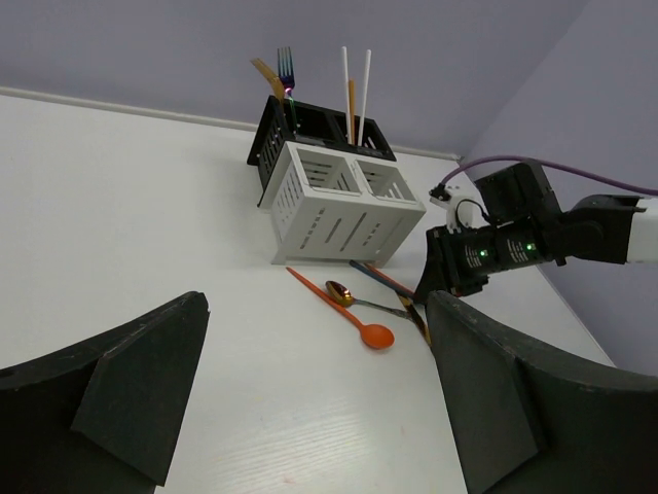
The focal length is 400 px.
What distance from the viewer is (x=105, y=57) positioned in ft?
1.947

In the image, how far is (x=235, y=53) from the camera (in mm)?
658

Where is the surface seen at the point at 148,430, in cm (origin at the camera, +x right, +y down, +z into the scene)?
(-4.7, 4.6, 10.3)

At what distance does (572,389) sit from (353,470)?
1.341ft

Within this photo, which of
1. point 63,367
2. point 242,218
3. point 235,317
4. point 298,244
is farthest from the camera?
point 242,218

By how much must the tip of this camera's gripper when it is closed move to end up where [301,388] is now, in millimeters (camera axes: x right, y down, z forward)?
(-28, 136, 302)

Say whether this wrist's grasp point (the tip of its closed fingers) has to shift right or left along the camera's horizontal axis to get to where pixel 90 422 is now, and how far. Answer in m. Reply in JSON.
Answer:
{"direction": "left", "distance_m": 0.042}

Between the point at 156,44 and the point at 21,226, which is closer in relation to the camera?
the point at 21,226

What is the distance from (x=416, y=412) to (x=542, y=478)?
0.453m

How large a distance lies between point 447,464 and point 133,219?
48.3cm

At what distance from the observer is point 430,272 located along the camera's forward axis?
566 mm

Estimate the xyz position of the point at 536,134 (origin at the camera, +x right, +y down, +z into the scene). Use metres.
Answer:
(0.462, -0.268, 0.903)

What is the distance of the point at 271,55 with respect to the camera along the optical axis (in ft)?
2.238

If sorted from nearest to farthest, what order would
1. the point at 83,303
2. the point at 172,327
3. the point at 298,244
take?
the point at 172,327 → the point at 83,303 → the point at 298,244

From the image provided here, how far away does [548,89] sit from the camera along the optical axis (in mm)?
878

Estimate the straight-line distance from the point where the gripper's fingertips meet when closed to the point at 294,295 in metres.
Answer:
0.389

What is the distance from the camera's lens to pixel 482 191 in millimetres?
478

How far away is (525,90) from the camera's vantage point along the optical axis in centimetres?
92.3

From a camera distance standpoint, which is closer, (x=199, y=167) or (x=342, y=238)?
(x=342, y=238)

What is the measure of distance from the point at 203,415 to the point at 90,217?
0.905ft

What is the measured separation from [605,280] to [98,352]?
915 mm

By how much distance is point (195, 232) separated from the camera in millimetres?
535

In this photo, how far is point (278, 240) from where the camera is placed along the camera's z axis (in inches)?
23.19

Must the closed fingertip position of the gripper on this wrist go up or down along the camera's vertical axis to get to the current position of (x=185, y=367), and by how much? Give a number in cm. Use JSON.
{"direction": "down", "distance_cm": 2.1}

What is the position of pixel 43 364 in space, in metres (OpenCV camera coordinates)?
(-0.058, 0.023, 0.080)

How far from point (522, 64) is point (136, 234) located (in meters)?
0.864
